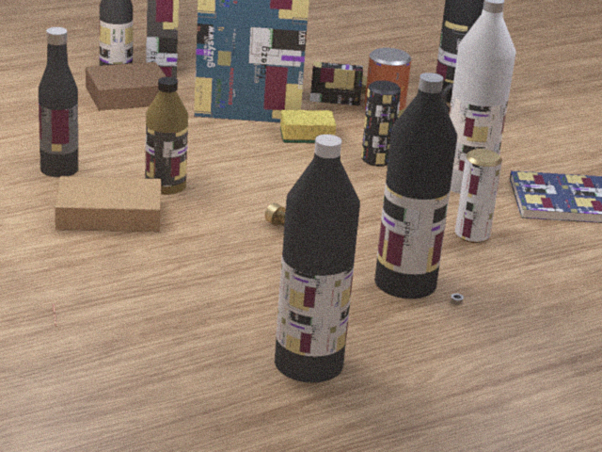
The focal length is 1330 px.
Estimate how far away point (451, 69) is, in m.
2.413
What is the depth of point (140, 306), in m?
1.771
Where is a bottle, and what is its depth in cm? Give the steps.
Position in the image: (317, 267)
Edge pixels: (282, 256), (354, 261)
Apparent size = sqrt((354 - 282)^2 + (261 - 256)^2) = 72 px
True size ≈ 8.5 cm
Depth = focal length * true size / apparent size = 1330 * 8.5 / 72 = 157.0 cm
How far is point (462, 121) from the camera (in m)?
2.071
